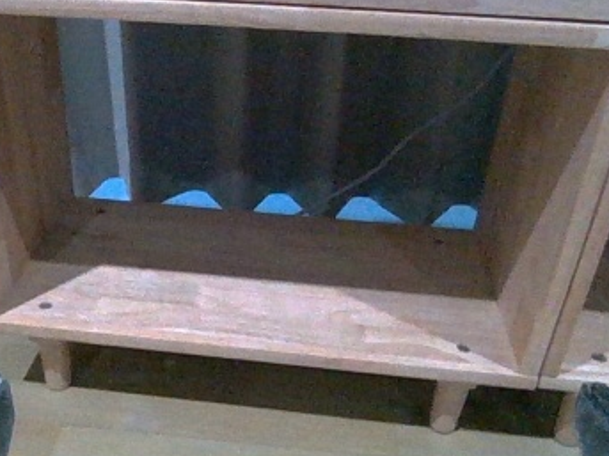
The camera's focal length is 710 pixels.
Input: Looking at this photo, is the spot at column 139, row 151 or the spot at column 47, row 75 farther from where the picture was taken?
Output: The spot at column 139, row 151.
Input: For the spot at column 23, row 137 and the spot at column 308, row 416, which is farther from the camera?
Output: The spot at column 308, row 416.
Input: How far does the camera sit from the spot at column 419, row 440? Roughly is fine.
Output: 840 millimetres.
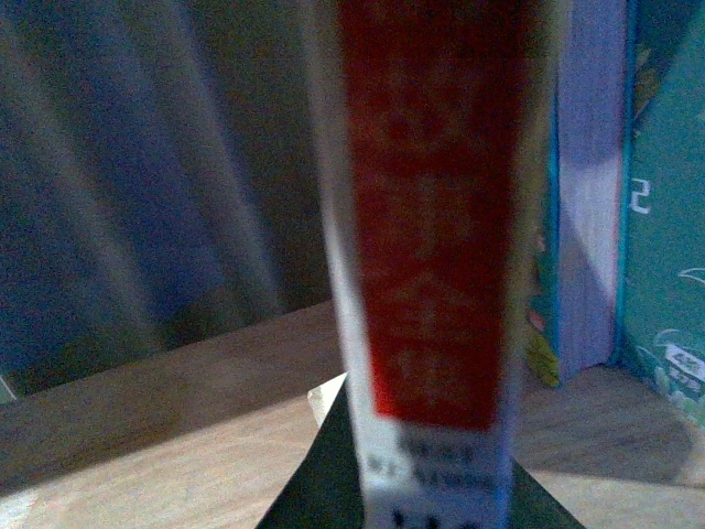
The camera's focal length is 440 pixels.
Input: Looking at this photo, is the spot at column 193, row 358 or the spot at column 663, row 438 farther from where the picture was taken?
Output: The spot at column 193, row 358.
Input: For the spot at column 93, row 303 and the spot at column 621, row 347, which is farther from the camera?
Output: The spot at column 93, row 303.
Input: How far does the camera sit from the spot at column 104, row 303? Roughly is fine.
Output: 457 millimetres.
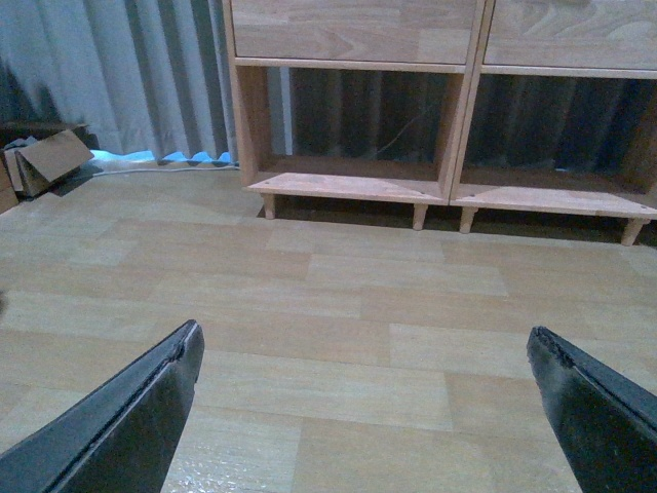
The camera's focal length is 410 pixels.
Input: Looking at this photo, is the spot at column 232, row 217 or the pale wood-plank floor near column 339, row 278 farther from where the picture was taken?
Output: The spot at column 232, row 217.
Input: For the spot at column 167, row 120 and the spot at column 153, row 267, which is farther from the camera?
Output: The spot at column 167, row 120.
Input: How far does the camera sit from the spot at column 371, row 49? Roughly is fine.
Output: 962 millimetres.
